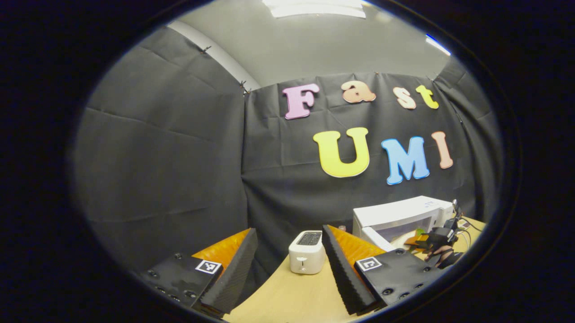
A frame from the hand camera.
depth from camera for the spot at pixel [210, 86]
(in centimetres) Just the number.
75.4
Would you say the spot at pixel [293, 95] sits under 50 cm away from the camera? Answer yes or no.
no
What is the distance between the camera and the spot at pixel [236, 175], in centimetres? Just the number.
88.8
